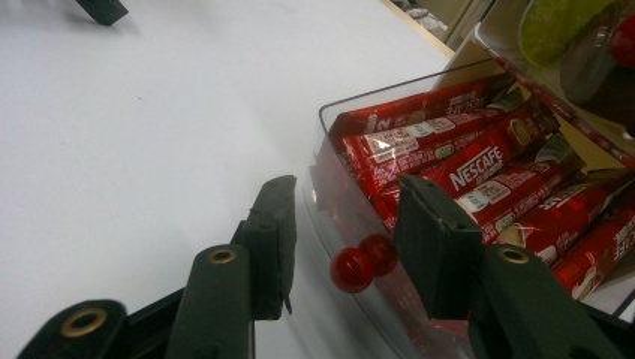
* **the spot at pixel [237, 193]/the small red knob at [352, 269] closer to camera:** The small red knob at [352, 269].
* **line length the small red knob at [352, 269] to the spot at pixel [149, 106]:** 17cm.
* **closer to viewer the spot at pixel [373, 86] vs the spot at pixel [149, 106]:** The spot at pixel [149, 106].
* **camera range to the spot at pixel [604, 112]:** 12cm.
